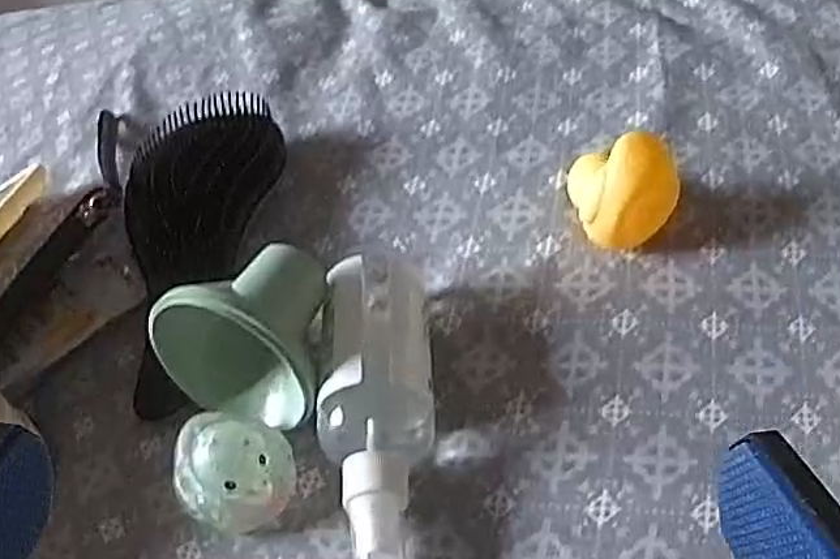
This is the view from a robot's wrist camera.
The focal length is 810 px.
A sideways reach starts at the green funnel-shaped cup and ends at the yellow duck. Which image direction is that, right or left?
1. left
2. right
2. right
Turn this photo 90° to the right: does the yellow duck end up above or below the green funnel-shaped cup?
1. below
2. above
1. below
